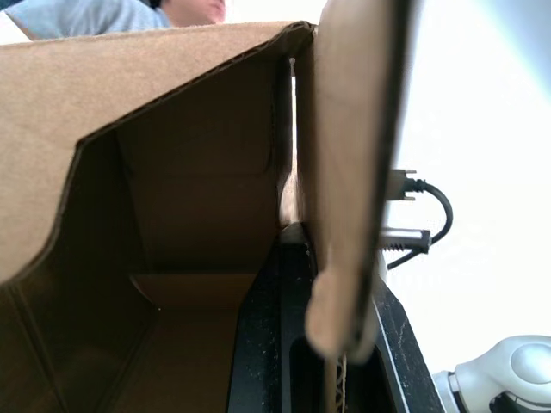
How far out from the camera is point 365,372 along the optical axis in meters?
0.062

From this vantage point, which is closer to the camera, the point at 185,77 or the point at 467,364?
the point at 185,77

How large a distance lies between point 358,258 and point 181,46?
48mm

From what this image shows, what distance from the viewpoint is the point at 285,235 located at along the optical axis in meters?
0.087

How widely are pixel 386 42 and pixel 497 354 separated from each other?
1.151 feet

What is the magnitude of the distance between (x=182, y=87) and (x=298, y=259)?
0.139 feet

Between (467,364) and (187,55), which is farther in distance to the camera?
(467,364)

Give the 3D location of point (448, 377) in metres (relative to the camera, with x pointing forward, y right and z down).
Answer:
(0.324, 0.168, 0.167)

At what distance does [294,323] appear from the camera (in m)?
0.063

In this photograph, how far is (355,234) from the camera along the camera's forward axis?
0.064 meters

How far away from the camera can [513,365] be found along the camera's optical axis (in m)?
0.286

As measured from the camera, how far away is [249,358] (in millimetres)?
57

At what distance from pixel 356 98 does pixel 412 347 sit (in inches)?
1.84

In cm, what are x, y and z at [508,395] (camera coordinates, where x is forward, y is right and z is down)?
(28.3, 19.7, 16.1)

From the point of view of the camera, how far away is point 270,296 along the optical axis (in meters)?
0.067

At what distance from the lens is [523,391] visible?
274 mm

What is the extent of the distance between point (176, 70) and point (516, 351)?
0.362m

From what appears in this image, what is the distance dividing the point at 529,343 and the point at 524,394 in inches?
1.71

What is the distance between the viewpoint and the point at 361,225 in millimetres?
62

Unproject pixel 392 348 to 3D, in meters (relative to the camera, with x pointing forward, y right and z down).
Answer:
(0.060, 0.021, 0.026)

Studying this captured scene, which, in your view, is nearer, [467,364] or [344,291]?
[344,291]
